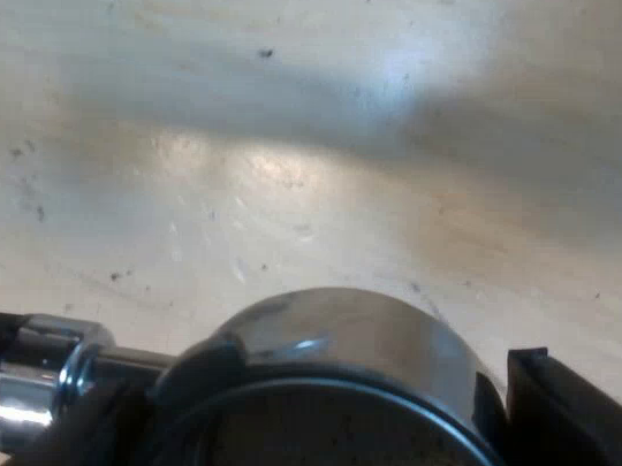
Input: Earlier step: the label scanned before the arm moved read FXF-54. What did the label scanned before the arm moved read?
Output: The scanned label read FXF-54.
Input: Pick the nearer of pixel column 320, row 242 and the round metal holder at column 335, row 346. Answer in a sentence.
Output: Of pixel column 320, row 242 and the round metal holder at column 335, row 346, the one in front from the camera's view is the round metal holder at column 335, row 346.
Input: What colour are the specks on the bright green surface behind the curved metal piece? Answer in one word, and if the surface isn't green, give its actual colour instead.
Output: Beige
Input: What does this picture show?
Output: A shiny, rounded metal object with a dark opening sits at the bottom of the view, with dark and chrome parts beside it, against a pale, scuffed surface dotted with dark specks.
